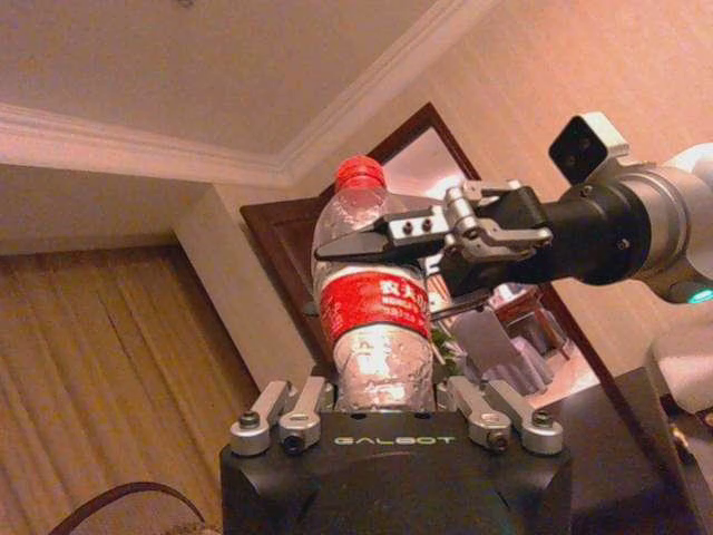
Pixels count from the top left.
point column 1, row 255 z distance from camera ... 215 centimetres.
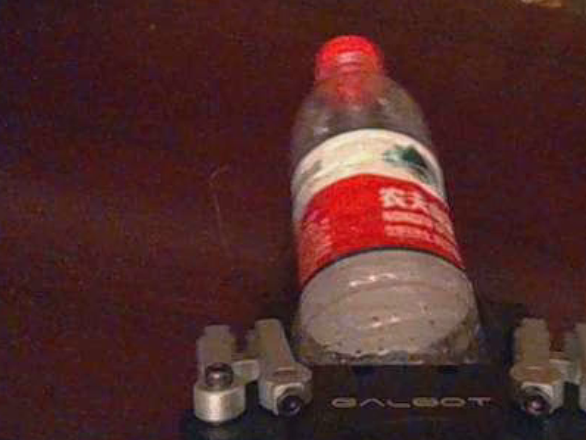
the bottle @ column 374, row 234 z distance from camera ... 18 centimetres.
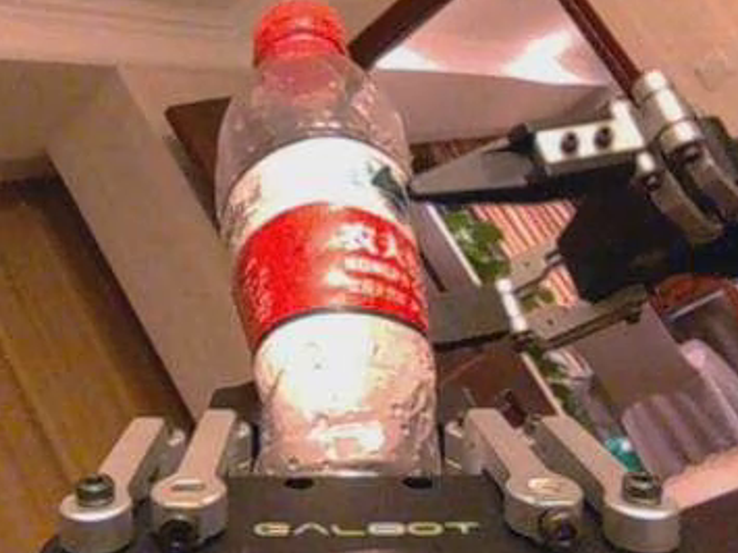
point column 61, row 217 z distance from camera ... 296 centimetres.
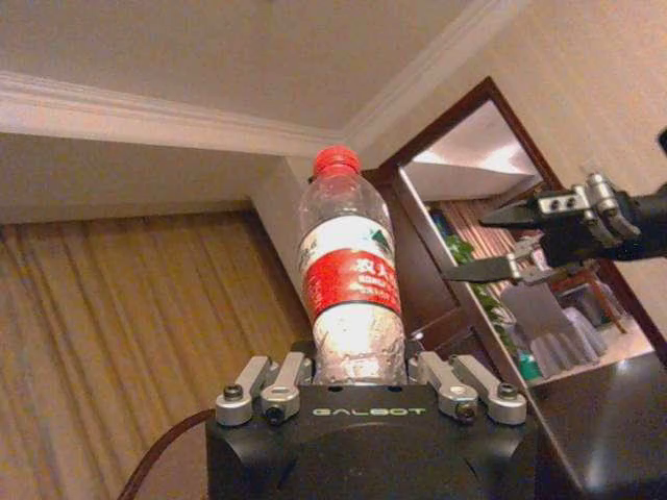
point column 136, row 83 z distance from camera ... 182 centimetres.
